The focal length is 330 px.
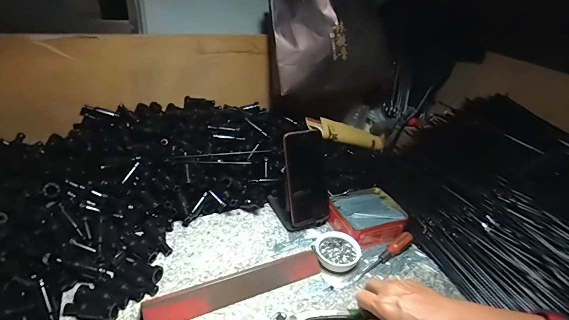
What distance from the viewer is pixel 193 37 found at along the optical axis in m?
0.711

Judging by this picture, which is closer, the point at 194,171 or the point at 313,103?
the point at 194,171

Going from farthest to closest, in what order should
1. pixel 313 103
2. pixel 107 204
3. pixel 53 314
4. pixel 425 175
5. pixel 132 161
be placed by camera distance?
pixel 313 103
pixel 425 175
pixel 132 161
pixel 107 204
pixel 53 314

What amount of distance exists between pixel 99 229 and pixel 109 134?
0.216m

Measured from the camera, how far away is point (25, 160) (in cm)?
59.8

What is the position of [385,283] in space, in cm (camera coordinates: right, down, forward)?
(13.1, 16.1, 43.2)

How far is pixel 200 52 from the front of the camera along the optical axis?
73.2 centimetres

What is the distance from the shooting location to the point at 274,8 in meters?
0.712

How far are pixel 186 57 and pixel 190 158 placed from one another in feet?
0.777

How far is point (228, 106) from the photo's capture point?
31.48 inches

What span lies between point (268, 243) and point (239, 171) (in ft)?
0.544

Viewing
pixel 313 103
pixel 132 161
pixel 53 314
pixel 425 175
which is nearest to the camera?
pixel 53 314

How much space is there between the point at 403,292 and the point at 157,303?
31.7 centimetres

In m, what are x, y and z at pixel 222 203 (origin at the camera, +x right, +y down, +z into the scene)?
(-0.120, 0.084, 0.642)

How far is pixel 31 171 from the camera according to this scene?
0.577m

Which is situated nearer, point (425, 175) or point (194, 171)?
point (194, 171)

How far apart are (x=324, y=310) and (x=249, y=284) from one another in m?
0.116

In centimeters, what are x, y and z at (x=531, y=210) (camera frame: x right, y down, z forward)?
(43.9, 8.9, 59.0)

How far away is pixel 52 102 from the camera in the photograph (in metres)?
0.658

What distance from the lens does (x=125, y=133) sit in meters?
0.665

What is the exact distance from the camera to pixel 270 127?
792 mm

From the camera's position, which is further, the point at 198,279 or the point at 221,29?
the point at 221,29

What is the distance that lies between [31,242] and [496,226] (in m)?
0.753
